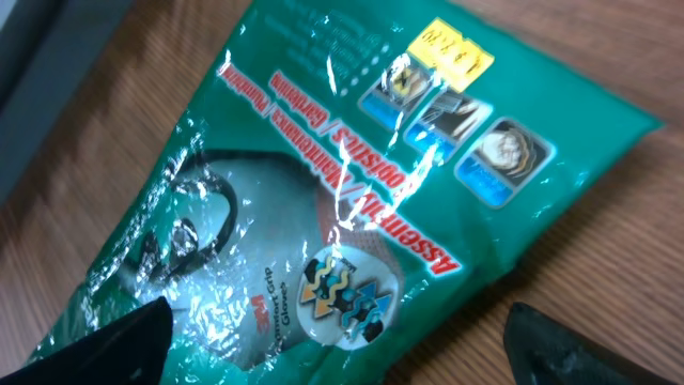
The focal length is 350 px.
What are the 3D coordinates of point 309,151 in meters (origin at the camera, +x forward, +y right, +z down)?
(0.110, -0.009, -0.013)

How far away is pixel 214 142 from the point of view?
0.442 feet

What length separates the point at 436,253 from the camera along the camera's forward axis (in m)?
0.089

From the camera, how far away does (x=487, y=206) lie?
8.5 centimetres

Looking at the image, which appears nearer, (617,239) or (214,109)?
(617,239)

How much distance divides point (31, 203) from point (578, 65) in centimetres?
29.4

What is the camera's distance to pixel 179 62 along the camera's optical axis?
0.575 feet

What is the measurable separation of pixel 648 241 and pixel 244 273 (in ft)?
0.384

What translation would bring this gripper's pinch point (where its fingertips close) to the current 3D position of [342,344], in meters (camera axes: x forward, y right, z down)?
(0.003, 0.001, 0.008)

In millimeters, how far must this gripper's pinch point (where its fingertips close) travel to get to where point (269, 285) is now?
29

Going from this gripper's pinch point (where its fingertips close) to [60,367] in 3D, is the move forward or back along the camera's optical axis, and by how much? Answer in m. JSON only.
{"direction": "back", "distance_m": 0.035}

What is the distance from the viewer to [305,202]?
0.356 feet

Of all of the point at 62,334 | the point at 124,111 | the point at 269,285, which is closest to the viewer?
the point at 269,285

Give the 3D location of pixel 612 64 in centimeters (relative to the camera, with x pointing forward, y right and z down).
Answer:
(9.7, 7.7, -3.6)

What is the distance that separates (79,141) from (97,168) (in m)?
0.028

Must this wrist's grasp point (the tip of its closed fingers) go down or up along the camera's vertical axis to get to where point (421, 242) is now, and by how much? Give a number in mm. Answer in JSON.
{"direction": "up", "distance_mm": 22}

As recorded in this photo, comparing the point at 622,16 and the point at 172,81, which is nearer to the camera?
the point at 622,16

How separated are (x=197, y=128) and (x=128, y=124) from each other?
0.072 m

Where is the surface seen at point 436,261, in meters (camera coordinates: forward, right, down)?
(0.089, 0.025, 0.018)

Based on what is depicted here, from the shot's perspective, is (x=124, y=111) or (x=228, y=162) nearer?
(x=228, y=162)

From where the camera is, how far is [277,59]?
124 mm

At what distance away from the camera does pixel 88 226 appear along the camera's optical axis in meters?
0.189

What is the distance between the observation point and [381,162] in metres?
0.097

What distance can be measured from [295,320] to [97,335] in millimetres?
52

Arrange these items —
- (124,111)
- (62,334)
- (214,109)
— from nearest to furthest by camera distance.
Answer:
(214,109) → (62,334) → (124,111)

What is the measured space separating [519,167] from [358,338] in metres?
0.061

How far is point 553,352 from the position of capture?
0.074m
